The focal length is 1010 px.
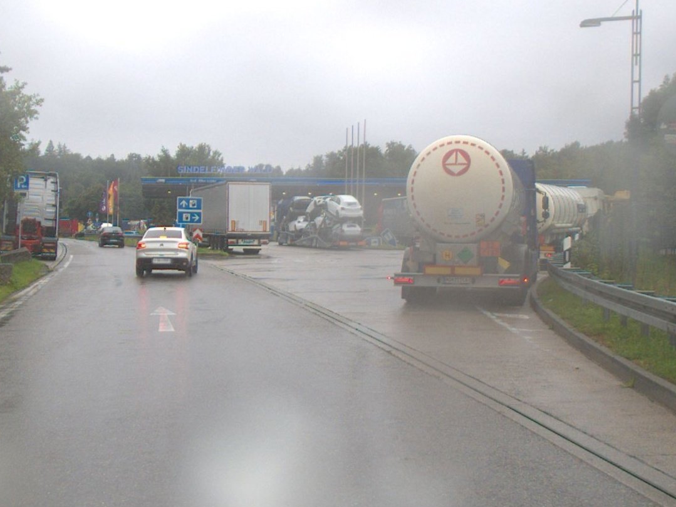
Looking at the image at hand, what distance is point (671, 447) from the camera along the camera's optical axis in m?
7.44

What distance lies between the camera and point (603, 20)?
35341mm

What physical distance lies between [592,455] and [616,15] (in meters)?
30.5

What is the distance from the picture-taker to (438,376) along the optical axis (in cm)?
1072

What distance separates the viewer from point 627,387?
995 cm

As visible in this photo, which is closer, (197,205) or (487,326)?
(487,326)

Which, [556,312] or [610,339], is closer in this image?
[610,339]

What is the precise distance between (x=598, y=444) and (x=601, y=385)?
2854mm

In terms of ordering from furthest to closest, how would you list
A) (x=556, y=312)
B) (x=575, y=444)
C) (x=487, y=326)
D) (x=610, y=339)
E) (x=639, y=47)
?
(x=639, y=47), (x=556, y=312), (x=487, y=326), (x=610, y=339), (x=575, y=444)

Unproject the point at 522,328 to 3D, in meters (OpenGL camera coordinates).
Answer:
(2.88, -1.11, -16.25)

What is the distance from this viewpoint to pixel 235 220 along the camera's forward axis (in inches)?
2235

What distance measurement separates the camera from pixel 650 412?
8.83 m

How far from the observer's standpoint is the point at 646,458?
7.18 metres

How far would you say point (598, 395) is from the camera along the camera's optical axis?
31.9 feet

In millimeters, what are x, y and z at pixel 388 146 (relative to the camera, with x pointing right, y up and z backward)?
(984, 2027, -20224)

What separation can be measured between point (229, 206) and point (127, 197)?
658 centimetres

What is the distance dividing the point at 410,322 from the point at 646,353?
19.7 feet

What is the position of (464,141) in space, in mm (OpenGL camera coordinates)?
(2470, 2108, -20187)

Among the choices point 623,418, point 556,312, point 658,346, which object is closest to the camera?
point 623,418

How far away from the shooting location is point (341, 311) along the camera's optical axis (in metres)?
19.8

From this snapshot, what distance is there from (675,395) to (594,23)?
28298mm

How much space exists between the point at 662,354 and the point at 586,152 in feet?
26.5

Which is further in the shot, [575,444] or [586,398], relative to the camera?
[586,398]
